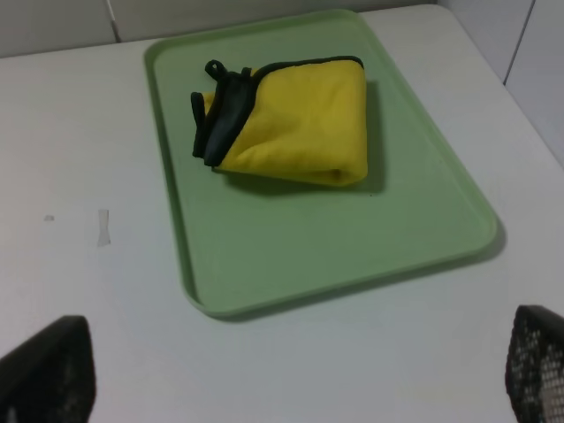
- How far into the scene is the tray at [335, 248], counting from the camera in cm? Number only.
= 45.9
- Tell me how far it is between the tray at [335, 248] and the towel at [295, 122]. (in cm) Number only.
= 12.7
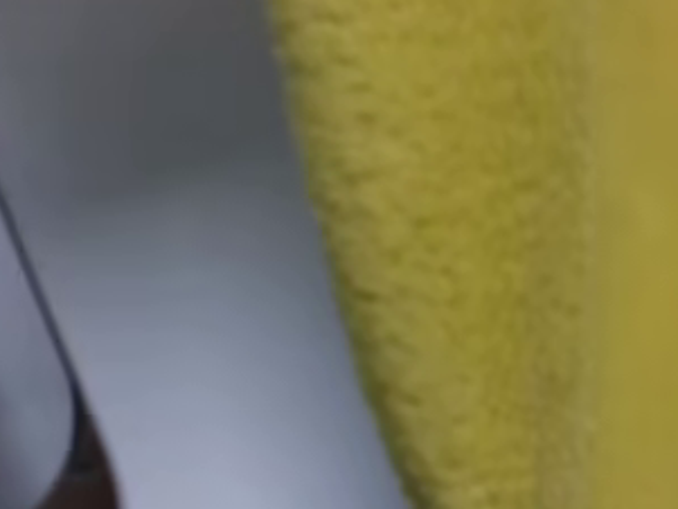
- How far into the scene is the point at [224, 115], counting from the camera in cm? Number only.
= 26.0
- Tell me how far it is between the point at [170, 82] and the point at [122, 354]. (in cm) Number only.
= 5.2
